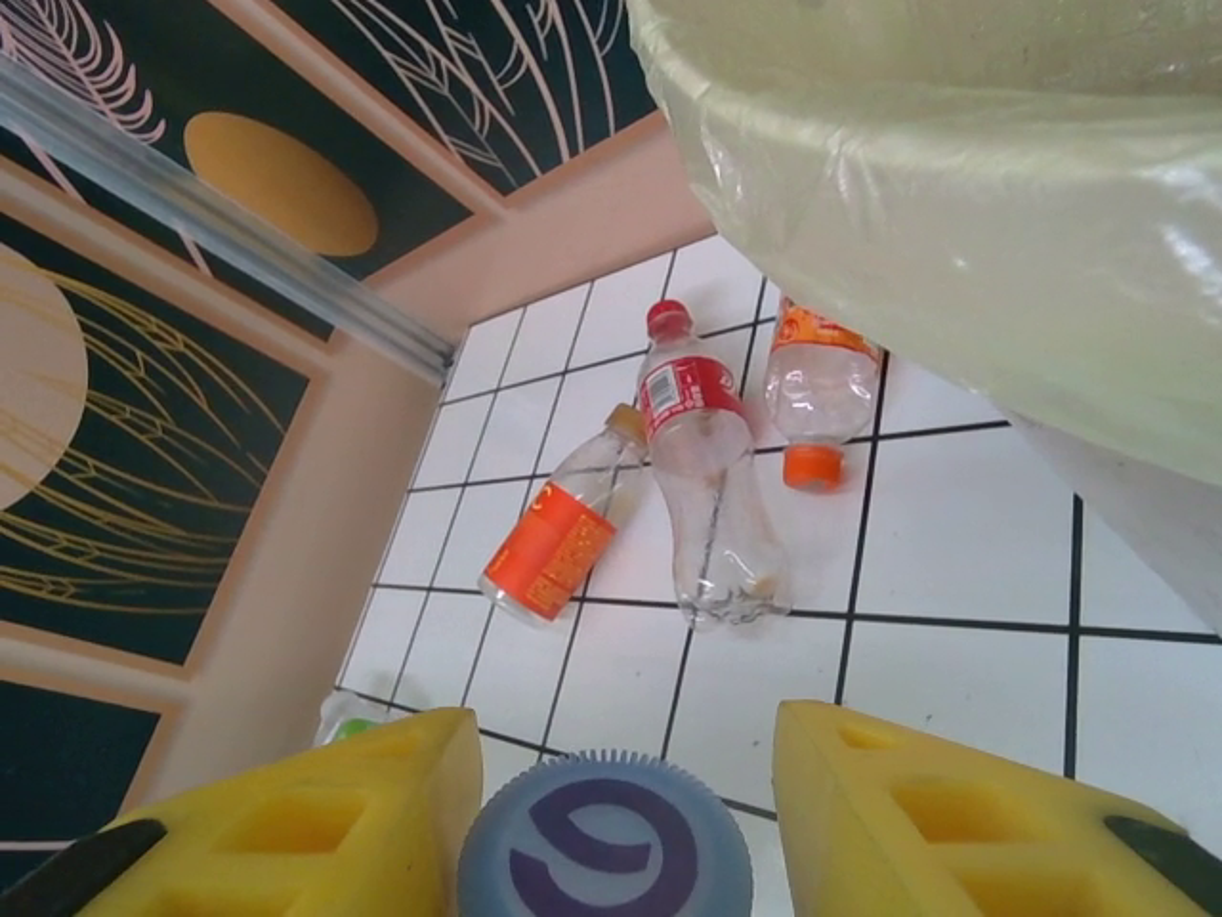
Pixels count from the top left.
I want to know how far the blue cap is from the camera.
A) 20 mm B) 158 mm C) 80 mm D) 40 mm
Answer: C
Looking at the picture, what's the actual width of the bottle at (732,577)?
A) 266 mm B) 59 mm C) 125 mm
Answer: B
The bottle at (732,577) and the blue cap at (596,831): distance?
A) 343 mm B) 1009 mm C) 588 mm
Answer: A
